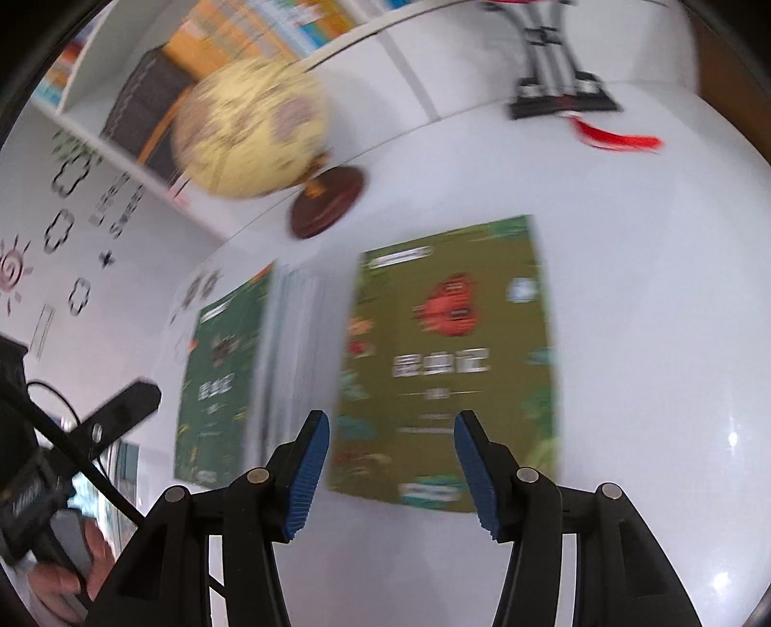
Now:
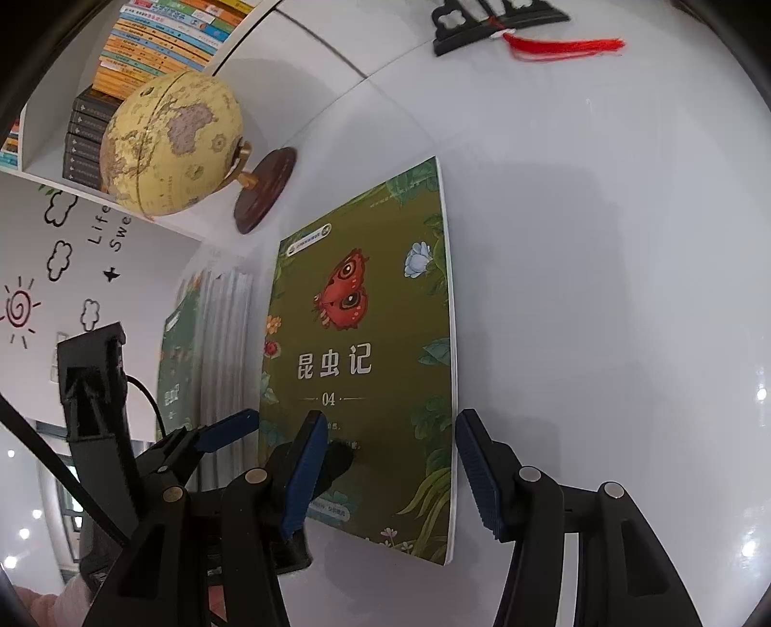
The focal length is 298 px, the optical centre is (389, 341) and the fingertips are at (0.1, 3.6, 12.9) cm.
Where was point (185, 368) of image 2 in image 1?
[242, 357]
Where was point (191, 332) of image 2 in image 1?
[255, 322]
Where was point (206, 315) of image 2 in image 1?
[276, 307]
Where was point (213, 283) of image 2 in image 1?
[284, 278]
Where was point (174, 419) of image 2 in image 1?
[222, 411]
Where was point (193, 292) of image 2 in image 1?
[255, 284]
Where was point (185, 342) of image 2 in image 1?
[244, 331]
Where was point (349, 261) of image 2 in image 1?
[456, 281]
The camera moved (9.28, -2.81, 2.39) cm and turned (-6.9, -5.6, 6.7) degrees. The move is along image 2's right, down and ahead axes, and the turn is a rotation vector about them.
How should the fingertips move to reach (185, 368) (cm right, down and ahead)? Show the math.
In image 1: (242, 357)
Lens distortion: too large to triangulate
Depth by eye ≈ 23.2 cm
Right of the camera ≈ -19.3 cm
Down from the camera ≈ 2.5 cm
From the fingertips = (right, down, depth) − fingertips = (-19.3, 2.5, 23.2) − (0.1, 3.6, 12.9) = (-19.4, -1.1, 10.3) cm
Would closing now pinch that exact spot? no
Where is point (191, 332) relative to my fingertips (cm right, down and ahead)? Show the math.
In image 1: (255, 322)
Lens distortion: too large to triangulate
Depth by eye ≈ 23.7 cm
Right of the camera ≈ -18.8 cm
Down from the camera ≈ -0.9 cm
From the fingertips = (right, down, depth) − fingertips = (-18.8, -0.9, 23.7) − (0.1, 3.6, 12.9) = (-18.9, -4.5, 10.8) cm
Would closing now pinch that exact spot? no
